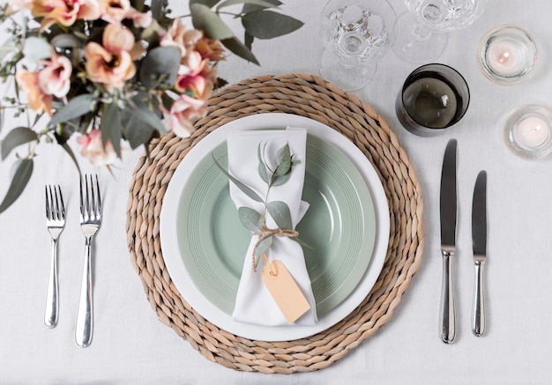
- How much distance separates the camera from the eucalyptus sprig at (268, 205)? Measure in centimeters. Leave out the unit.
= 90.6
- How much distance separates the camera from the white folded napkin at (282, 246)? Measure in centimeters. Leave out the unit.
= 91.3
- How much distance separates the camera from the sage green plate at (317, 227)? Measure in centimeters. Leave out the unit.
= 95.6
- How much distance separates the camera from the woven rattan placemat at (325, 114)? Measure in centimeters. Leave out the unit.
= 96.4
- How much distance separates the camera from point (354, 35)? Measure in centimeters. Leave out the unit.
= 97.6
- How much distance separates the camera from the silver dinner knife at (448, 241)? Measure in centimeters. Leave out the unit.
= 97.1
